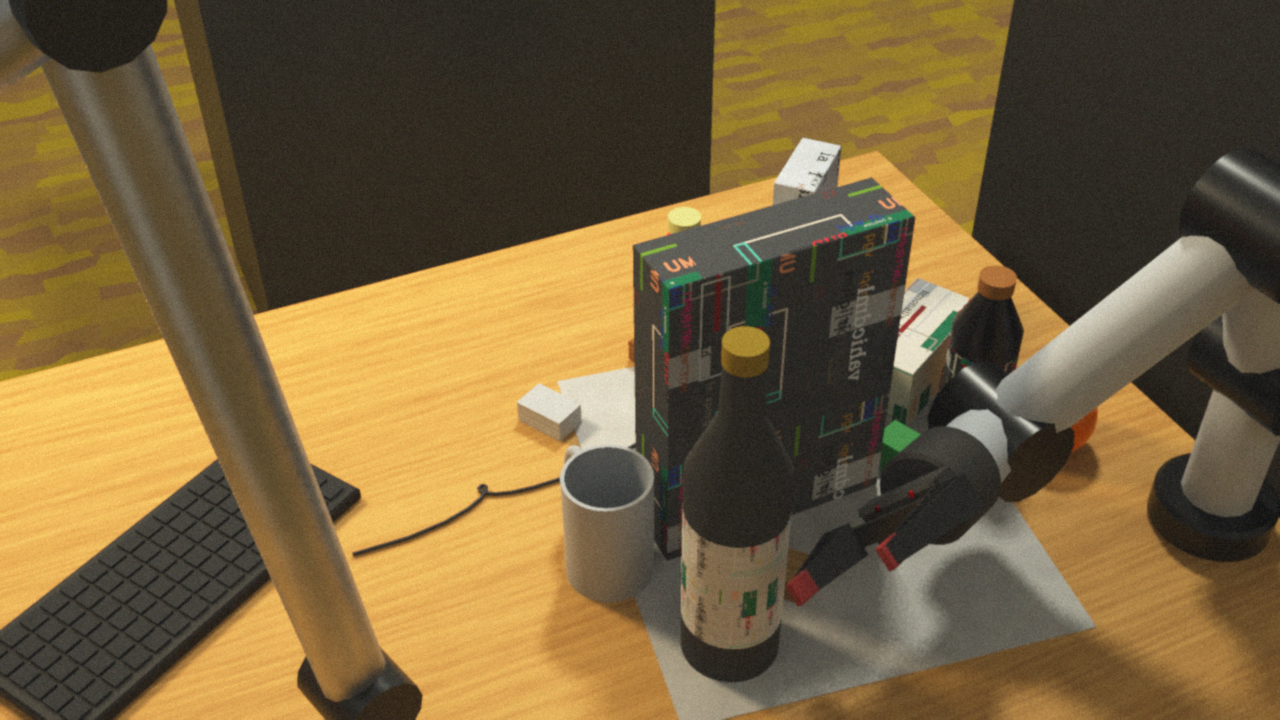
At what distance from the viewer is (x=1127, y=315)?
3.184ft

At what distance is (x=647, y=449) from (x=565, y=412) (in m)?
0.161

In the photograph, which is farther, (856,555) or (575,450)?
(575,450)

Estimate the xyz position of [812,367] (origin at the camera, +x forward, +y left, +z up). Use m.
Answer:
(1.066, -0.133, -0.006)

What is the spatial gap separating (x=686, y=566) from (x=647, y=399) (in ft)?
0.456

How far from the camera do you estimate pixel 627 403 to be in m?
1.279

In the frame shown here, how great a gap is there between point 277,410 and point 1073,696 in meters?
0.641

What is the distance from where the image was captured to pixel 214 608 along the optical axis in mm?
1082

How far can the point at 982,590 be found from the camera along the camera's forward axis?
1.107m

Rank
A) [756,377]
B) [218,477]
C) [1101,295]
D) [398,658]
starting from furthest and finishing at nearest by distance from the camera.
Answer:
[1101,295] → [218,477] → [398,658] → [756,377]

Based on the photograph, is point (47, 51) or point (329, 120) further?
point (329, 120)

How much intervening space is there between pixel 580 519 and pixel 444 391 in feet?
0.975

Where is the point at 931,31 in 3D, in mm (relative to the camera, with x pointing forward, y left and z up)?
(3691, -775, 874)

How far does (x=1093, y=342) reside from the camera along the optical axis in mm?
988

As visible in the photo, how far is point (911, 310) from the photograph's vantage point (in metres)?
1.271

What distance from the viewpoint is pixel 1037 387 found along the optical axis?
1.017 metres

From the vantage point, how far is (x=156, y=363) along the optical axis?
132.8cm
